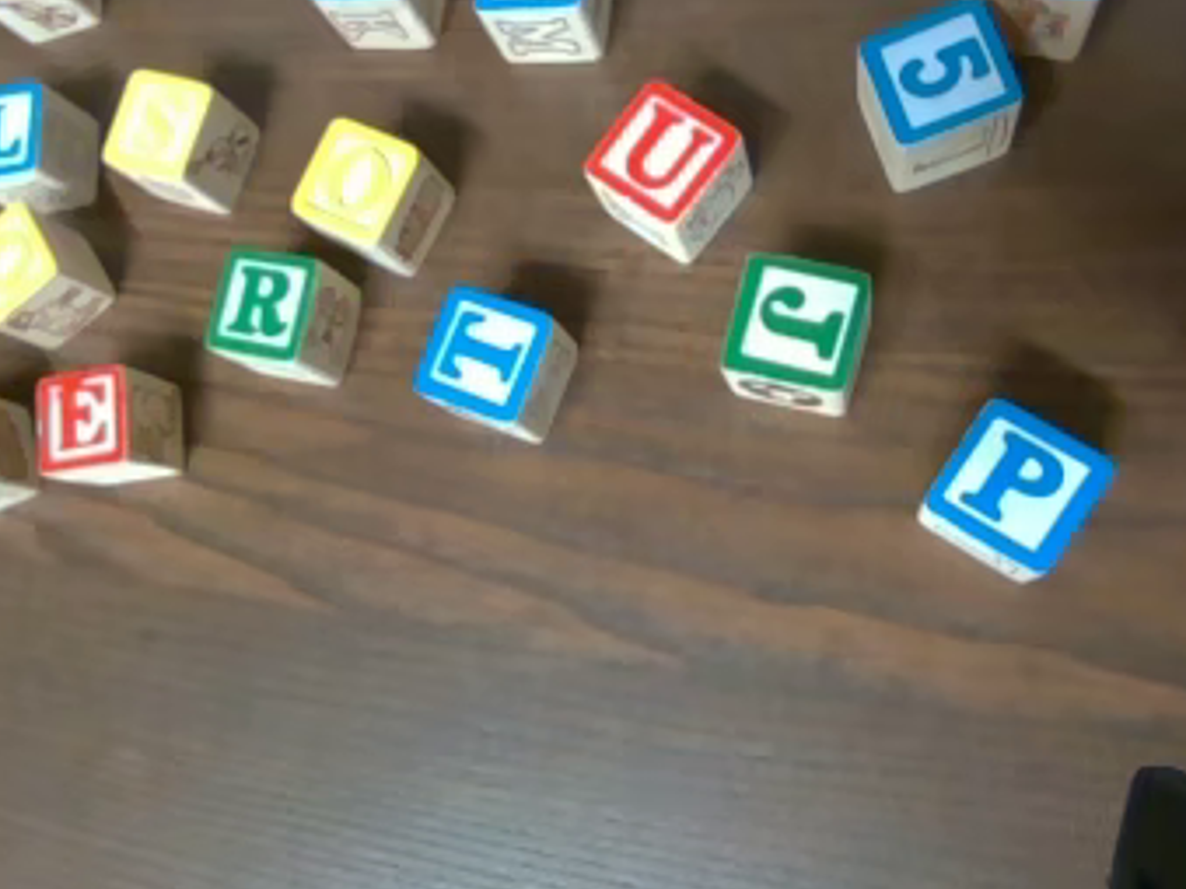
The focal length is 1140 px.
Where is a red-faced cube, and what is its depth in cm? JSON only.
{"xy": [110, 407], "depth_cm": 32.5}
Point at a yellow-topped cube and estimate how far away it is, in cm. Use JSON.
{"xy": [180, 141], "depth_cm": 33.1}
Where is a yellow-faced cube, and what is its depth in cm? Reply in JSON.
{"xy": [376, 197], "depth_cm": 30.8}
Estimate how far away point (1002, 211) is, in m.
0.287
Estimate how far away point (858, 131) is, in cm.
30.1
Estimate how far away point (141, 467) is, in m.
0.330
